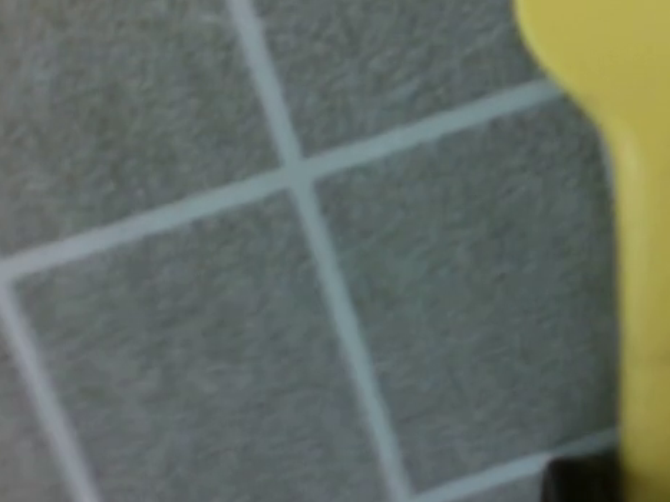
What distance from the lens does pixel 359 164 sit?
0.406 ft

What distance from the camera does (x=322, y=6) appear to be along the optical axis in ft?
0.392

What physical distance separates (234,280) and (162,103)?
1.04 inches

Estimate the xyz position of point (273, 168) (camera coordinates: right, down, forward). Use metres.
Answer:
(-0.009, -0.012, 0.123)

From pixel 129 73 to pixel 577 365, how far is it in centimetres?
7.7

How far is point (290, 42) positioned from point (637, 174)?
0.167ft

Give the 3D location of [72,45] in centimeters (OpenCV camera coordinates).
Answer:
(-3.4, -2.7, 11.9)

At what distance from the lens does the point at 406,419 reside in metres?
0.133

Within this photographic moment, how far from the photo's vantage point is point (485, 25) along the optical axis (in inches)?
4.77

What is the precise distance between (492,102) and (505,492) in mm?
60

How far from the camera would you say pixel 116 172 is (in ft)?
0.403

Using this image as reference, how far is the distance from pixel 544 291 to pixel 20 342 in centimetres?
7.6

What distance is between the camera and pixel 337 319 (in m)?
0.129

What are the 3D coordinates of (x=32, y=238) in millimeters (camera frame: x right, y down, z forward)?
(-42, -2, 124)

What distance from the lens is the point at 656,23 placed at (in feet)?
0.380

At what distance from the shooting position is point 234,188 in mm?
124

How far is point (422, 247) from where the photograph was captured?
12.8 centimetres
